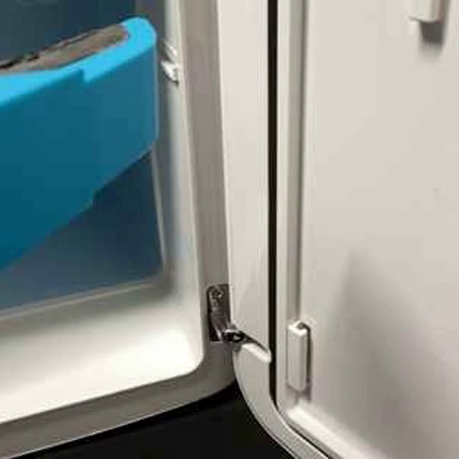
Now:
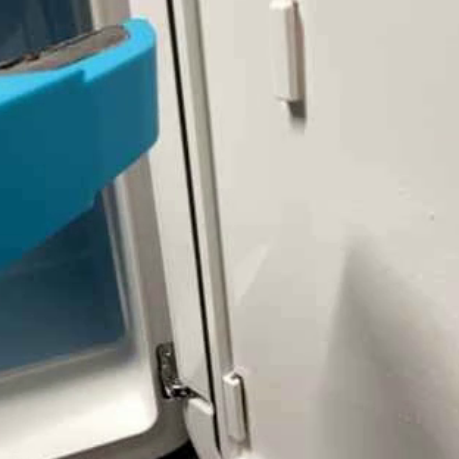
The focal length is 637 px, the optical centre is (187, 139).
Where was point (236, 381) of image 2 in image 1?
[302, 331]
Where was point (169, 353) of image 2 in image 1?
[222, 295]
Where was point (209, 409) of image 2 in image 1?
[266, 356]
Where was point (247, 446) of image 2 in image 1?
[307, 397]
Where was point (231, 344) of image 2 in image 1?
[300, 293]
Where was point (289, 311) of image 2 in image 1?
[381, 263]
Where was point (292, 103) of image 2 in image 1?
[426, 24]
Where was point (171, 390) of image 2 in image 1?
[222, 333]
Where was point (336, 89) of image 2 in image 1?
out of view
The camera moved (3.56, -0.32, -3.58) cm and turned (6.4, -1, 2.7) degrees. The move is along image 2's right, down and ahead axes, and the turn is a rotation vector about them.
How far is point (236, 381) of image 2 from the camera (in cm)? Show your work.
Match in image 1: (302, 331)
Lens distortion: small
With the camera's turn undone = (302, 331) rotated by (-6.4, 1, -2.7) degrees = (330, 406)
Parallax in x = 330 - 236 = 94 px
Pixels from centre = 330 - 187 = 143 px
Depth = (focal length * move right - pixels from centre * move ahead) / parallax = (637 * 3.56 - 143 * (-3.58)) / 94 = (2267.72 - (-511.94)) / 94 = 2779.66 / 94 = 29.6 cm
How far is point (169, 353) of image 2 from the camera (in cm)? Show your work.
Match in image 1: (222, 295)
Lens distortion: small
With the camera's turn undone = (222, 295) rotated by (-6.4, 1, -2.7) degrees = (244, 371)
Parallax in x = 244 - 169 = 75 px
Pixels from centre = 244 - 187 = 57 px
Depth = (focal length * move right - pixels from centre * move ahead) / parallax = (637 * 3.56 - 57 * (-3.58)) / 75 = (2267.72 - (-204.06)) / 75 = 2471.78 / 75 = 33.0 cm
